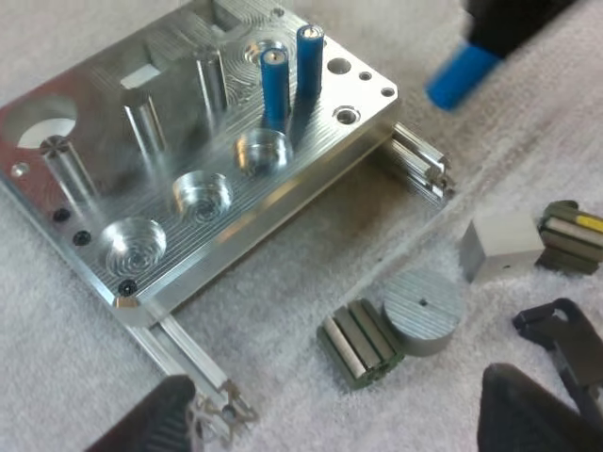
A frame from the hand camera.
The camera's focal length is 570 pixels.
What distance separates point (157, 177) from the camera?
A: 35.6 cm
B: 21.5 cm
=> A
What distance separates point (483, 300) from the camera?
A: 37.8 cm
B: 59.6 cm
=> A
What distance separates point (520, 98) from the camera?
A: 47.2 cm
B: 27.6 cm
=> A
